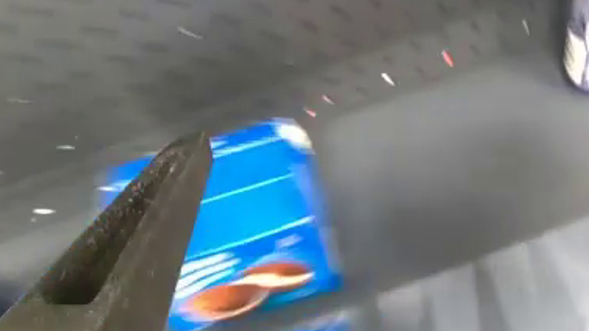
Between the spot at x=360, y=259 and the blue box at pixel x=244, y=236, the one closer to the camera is the blue box at pixel x=244, y=236.
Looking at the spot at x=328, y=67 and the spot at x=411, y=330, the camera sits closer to the spot at x=411, y=330.
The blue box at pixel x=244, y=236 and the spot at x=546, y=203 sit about 20.1 cm from each other.
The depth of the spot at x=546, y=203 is 32.2 cm.
